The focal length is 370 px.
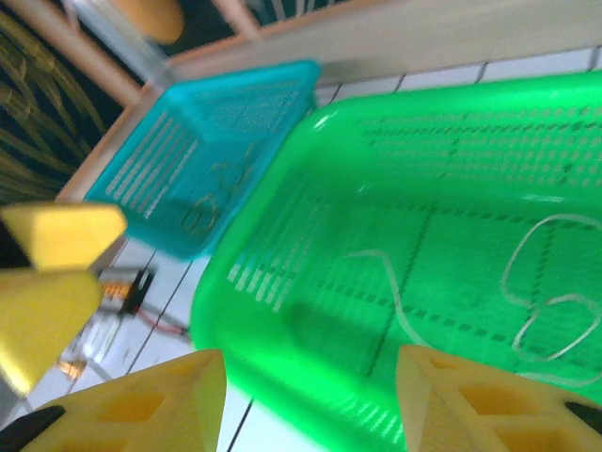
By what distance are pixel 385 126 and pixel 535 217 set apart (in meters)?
0.144

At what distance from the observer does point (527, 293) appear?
0.882ft

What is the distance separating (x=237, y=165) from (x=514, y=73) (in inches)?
14.81

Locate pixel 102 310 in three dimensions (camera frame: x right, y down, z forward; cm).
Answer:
(-28.9, 11.7, 54.0)

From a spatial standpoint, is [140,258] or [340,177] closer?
[340,177]

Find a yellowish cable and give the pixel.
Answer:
(213, 211)

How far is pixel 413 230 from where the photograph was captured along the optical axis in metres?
0.348

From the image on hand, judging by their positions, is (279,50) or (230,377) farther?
(279,50)

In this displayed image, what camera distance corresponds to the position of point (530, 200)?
30.0cm

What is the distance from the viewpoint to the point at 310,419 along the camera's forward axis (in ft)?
0.686

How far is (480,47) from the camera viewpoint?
400 millimetres

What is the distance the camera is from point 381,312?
0.322 metres

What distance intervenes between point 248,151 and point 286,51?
0.154 metres

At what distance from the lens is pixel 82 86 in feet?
2.068

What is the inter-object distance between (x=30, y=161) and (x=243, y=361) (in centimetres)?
54.8

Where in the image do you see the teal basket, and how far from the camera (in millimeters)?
(188,141), 649 millimeters

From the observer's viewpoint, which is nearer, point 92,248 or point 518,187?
point 92,248

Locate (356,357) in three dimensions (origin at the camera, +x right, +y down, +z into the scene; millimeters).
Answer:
(48, 108, 314)

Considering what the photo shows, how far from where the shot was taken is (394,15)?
1.356 feet
